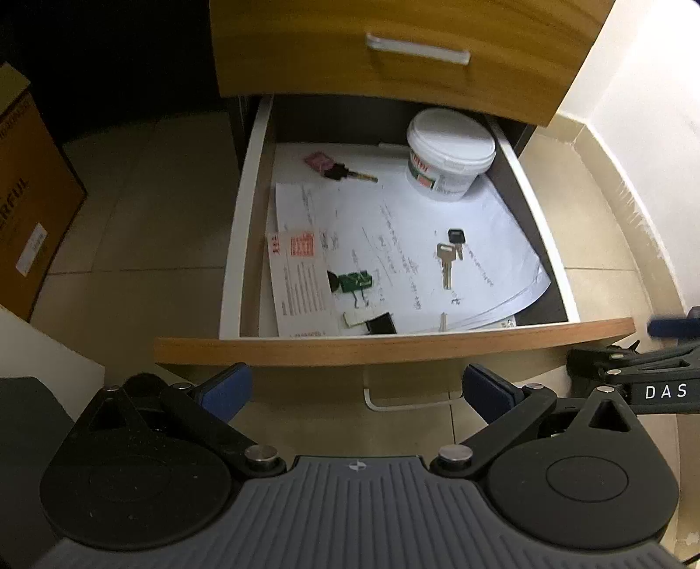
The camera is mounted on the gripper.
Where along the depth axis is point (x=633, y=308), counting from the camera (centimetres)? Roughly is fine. 58 centimetres.
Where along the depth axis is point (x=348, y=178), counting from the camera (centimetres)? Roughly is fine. 44 centimetres.
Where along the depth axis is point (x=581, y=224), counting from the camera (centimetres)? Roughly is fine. 68 centimetres.
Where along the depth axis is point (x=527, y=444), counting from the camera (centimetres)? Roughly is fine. 6 centimetres.
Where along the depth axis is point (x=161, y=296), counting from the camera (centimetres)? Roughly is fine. 51 centimetres.
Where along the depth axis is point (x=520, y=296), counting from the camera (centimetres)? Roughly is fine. 36 centimetres.
